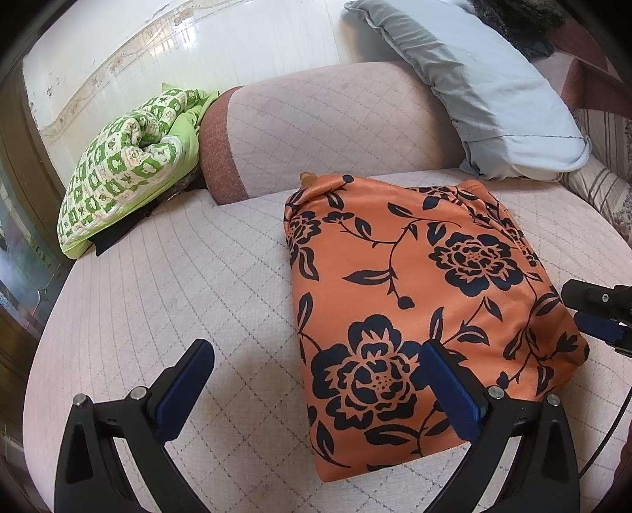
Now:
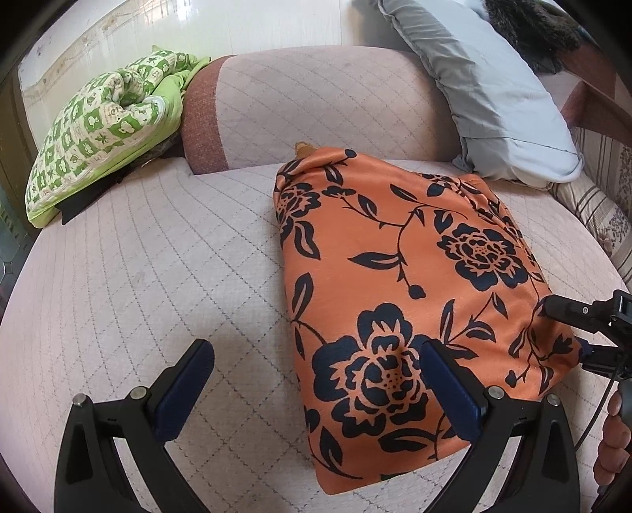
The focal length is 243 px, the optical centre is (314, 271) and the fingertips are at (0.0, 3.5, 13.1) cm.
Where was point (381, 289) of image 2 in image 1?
[372, 302]
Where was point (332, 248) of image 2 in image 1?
[329, 269]
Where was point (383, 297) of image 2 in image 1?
[373, 309]
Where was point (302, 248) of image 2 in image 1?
[305, 271]
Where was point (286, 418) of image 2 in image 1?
[297, 419]
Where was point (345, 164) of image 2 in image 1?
[344, 189]
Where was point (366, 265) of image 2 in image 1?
[358, 282]
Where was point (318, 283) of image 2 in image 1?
[317, 300]
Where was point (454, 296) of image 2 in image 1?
[443, 303]
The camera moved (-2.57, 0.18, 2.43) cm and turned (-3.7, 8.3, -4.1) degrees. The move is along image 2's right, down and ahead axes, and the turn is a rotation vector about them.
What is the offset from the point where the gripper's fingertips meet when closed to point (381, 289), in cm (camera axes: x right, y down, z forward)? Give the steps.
In image 1: (372, 302)
Lens distortion: small
Without the rotation = (372, 302) rotated by (3.7, -8.3, 4.1) degrees = (334, 288)
Shift in x = 334 − 381 = -47 px
Pixels from centre = 334 − 314 = 20 px
Depth = (focal length × move right − pixels from centre × move ahead) ÷ shift = (243 × (-2.57) − 20 × 2.43) ÷ (-47) = (-624.51 − 48.6) ÷ (-47) = -673.11 ÷ (-47) = 14.3 cm
Right of the camera ≈ 4.1 cm
Down from the camera ≈ 1.1 cm
From the fingertips = (right, down, depth) − fingertips = (4.1, 1.1, 14.3) − (0.0, 3.5, 13.1) = (4.1, -2.4, 1.2) cm
Between the fingers? no
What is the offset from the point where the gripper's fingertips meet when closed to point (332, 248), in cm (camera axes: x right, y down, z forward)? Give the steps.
In image 1: (329, 269)
Lens distortion: small
Without the rotation = (329, 269) rotated by (3.7, -8.3, 4.1) degrees = (294, 253)
Shift in x = 294 − 332 = -38 px
Pixels from centre = 294 − 314 = -20 px
Depth = (focal length × move right − pixels from centre × move ahead) ÷ shift = (243 × (-2.57) − (-20) × 2.43) ÷ (-38) = (-624.51 − (-48.6)) ÷ (-38) = -575.91 ÷ (-38) = 15.2 cm
Right of the camera = (x − centre x) × depth ÷ focal length = (332 − 314) × 15.2 ÷ 243 = 1.1 cm
Down from the camera = (y − centre y) × depth ÷ focal length = (248 − 271) × 15.2 ÷ 243 = -1.4 cm
From the fingertips = (right, down, depth) − fingertips = (1.1, -1.4, 15.2) − (0.0, 3.5, 13.1) = (1.1, -4.9, 2.1) cm
Between the fingers? no
